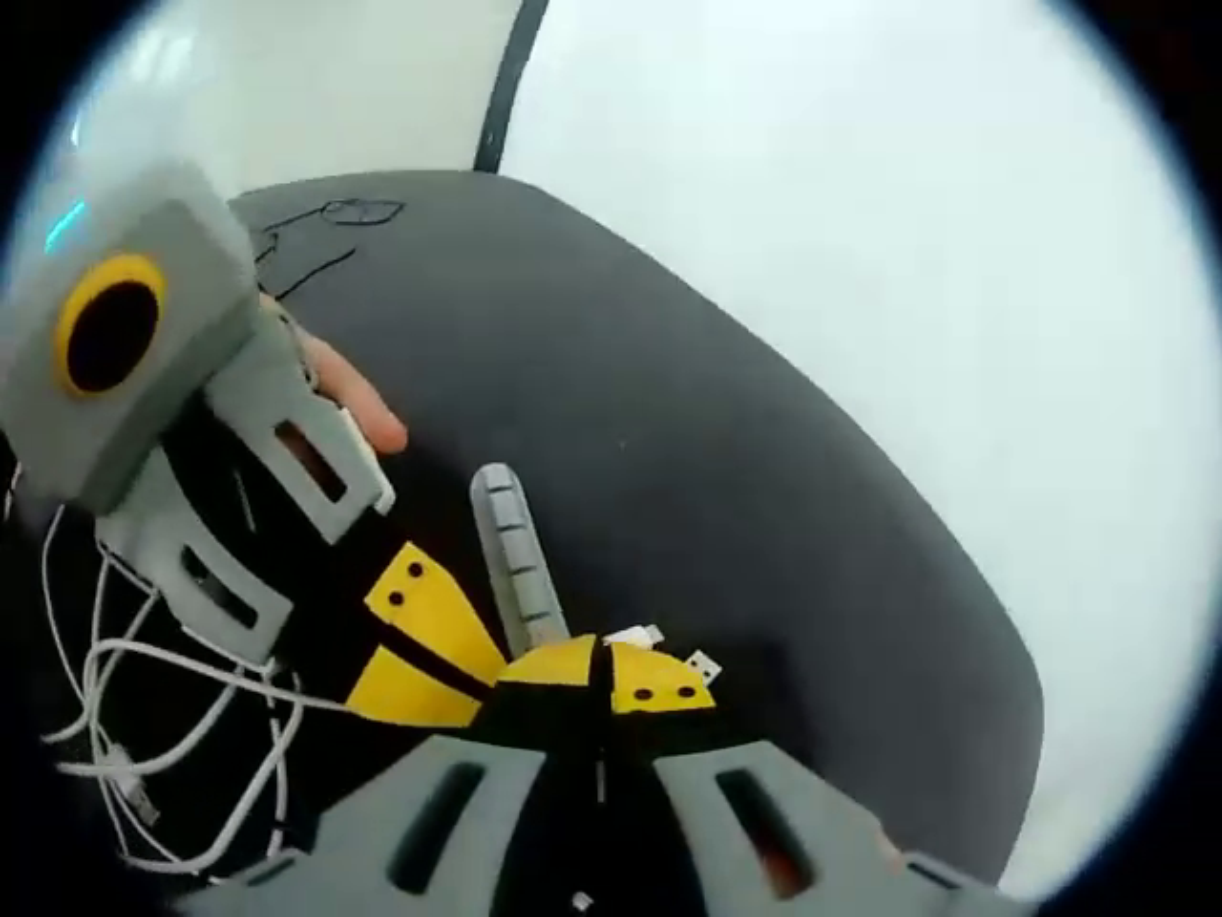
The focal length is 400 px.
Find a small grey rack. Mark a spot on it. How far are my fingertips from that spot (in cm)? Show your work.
Where the fingertips would meet: at (644, 622), depth ~ 12.8 cm
Small grey rack: at (516, 554), depth ~ 12.8 cm
Ahead = object depth - fingertip depth = 12.8 - 12.8 = 0.0 cm
Right of the fingertips ~ -4.2 cm
Down from the fingertips ~ -2.3 cm
Total distance = sqrt(ahead**2 + right**2 + down**2) = sqrt(0.0**2 + (-4.2)**2 + (-2.3)**2) = 4.8 cm
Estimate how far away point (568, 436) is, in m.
0.186
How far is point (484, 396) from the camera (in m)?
0.188
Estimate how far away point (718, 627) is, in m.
0.139
